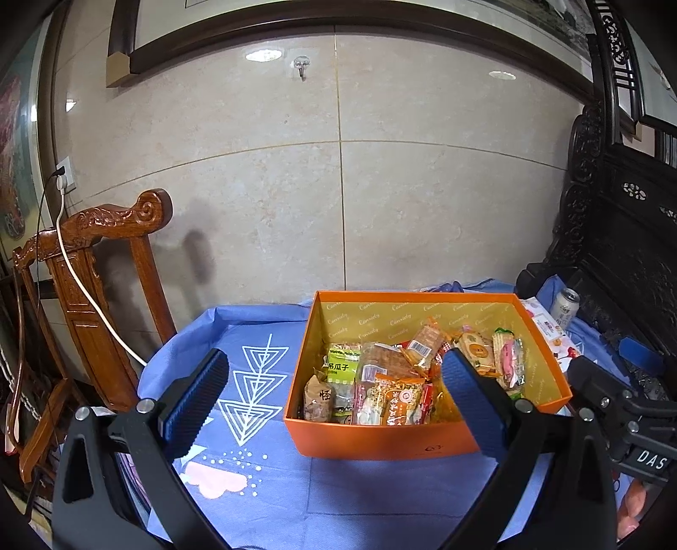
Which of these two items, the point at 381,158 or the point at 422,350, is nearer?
the point at 422,350

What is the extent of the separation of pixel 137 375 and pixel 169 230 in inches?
13.40

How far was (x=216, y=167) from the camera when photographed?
0.39 m

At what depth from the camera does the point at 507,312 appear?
0.37m

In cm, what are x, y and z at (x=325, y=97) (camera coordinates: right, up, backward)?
(-1.5, 28.6, -33.9)

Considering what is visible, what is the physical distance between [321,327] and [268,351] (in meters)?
0.12

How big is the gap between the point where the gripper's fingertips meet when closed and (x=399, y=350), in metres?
0.23

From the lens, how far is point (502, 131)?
360 mm

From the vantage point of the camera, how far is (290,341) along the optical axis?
0.46 m

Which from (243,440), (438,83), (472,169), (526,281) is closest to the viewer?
(243,440)

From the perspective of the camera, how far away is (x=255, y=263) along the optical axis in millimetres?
492

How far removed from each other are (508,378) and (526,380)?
5.8cm

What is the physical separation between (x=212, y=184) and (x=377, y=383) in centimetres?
41.0

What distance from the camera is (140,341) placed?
1.983 feet

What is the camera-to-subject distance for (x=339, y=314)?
41.3 centimetres

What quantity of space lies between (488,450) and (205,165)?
19.54 inches

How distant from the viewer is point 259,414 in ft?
1.09

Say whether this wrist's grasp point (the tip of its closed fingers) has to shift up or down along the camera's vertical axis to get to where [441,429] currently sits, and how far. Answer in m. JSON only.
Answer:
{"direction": "down", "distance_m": 0.110}

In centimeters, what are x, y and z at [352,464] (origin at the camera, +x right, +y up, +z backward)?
(2.3, -23.5, -26.8)

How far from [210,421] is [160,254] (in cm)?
36.0

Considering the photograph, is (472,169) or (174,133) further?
(472,169)

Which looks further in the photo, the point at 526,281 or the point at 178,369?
the point at 526,281

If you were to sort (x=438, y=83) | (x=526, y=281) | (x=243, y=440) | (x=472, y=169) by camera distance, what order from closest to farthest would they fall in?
(x=243, y=440) < (x=438, y=83) < (x=472, y=169) < (x=526, y=281)

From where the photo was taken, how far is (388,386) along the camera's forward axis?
0.27 m

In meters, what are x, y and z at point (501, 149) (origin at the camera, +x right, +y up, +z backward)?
(0.320, 0.248, -0.381)

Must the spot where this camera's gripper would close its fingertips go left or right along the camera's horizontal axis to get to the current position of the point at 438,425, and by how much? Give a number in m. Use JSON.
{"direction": "right", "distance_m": 0.097}

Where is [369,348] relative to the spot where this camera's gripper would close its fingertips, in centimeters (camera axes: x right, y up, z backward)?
(4.6, -5.8, -20.7)
